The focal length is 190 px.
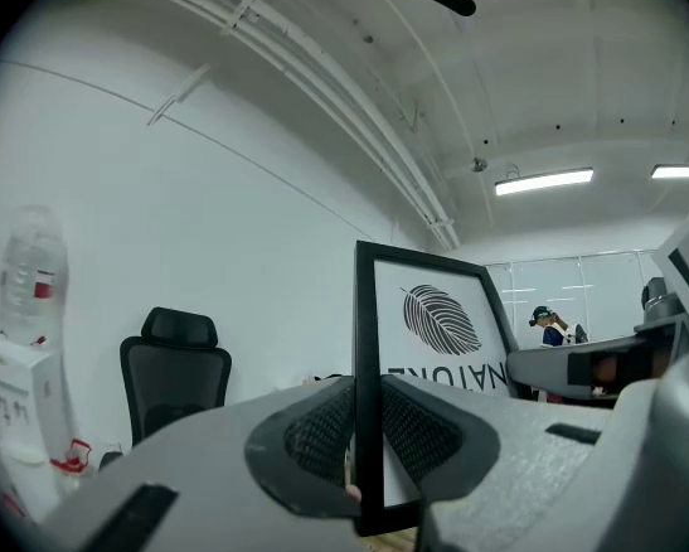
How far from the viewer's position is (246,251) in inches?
44.51

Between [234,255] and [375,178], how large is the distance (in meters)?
2.01

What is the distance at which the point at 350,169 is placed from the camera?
6.449 feet

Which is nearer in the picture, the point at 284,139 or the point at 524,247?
the point at 284,139

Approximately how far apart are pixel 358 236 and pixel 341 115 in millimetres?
1131

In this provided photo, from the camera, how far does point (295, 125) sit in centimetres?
145.7

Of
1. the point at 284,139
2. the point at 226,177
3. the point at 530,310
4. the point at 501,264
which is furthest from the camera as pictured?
the point at 501,264

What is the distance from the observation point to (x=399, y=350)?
0.411ft

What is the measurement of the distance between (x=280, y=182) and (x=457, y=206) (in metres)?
3.42

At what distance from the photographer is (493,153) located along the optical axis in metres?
2.02

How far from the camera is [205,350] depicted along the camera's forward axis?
82.4 cm

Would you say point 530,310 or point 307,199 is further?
point 530,310

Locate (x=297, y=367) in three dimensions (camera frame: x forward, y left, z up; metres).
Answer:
(1.294, 0.347, -0.661)

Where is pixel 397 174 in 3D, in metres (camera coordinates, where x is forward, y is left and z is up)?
(1.834, -0.542, 1.078)

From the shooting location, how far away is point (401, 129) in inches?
75.45

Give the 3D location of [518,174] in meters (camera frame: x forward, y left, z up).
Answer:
(2.063, -2.631, 1.608)

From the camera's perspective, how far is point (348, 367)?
64.84 inches

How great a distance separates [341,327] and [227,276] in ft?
3.31

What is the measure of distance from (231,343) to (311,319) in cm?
60.0

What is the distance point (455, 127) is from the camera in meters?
2.03

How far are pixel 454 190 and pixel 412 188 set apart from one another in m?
1.61

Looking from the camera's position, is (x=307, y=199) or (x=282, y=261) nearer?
(x=282, y=261)

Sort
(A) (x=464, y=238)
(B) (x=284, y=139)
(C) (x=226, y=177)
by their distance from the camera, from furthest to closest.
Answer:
(A) (x=464, y=238) → (B) (x=284, y=139) → (C) (x=226, y=177)
